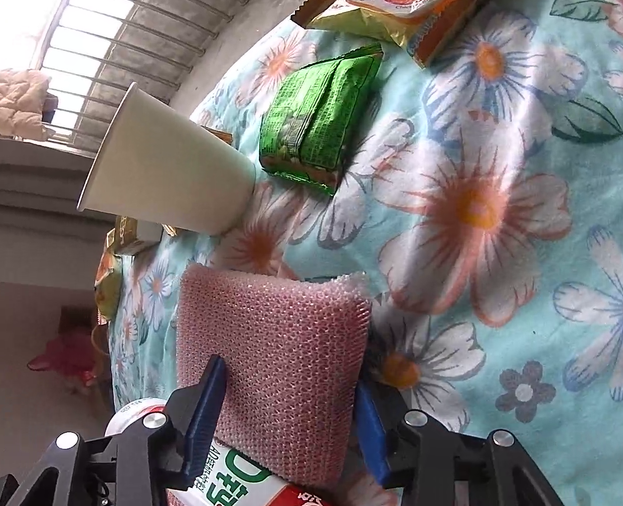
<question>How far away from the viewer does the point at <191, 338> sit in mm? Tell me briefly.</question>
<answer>It's 129 mm away.</answer>
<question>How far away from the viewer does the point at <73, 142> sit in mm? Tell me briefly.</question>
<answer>It's 1729 mm away.</answer>
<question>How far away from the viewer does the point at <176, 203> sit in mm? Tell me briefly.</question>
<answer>It's 144 mm away.</answer>
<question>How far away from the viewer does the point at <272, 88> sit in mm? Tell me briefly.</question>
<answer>It's 178 mm away.</answer>
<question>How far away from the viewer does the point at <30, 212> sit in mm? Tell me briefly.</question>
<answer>It's 837 mm away.</answer>
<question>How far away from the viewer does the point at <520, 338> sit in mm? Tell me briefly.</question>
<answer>It's 78 mm away.</answer>
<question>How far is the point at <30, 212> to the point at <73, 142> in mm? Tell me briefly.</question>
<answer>1330 mm or so.</answer>
